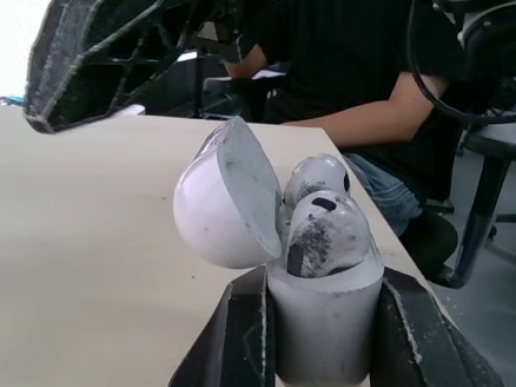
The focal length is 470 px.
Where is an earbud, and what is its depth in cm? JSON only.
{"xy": [329, 236], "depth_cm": 7.3}
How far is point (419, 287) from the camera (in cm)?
8.1
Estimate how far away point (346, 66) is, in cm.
90.7
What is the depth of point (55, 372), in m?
0.187
